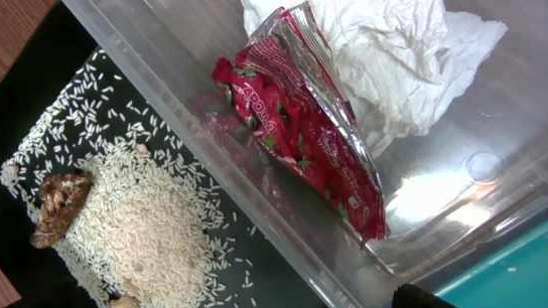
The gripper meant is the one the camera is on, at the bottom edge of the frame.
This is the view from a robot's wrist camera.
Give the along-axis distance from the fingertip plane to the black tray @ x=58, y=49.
174 millimeters

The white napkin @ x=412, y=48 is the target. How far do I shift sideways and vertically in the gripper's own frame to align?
right: 88 millimeters; up: 61 millimeters

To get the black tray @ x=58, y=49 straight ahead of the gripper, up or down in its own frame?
up

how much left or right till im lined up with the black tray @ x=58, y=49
left: 125 millimeters

